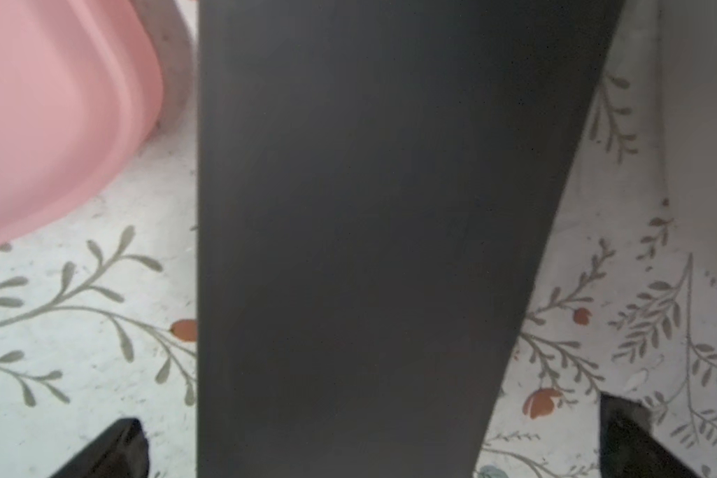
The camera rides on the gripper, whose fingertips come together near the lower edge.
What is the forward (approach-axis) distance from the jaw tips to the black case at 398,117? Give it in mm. The gripper's remaining advance to be level with the black case at 398,117 is 13 mm.
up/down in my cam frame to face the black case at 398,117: Aiming the end effector at the black case at 398,117 requires, in the camera image, a move up.
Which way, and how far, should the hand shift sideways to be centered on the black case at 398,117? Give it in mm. The arm's lateral step to align the jaws with the black case at 398,117 is 4 mm right.
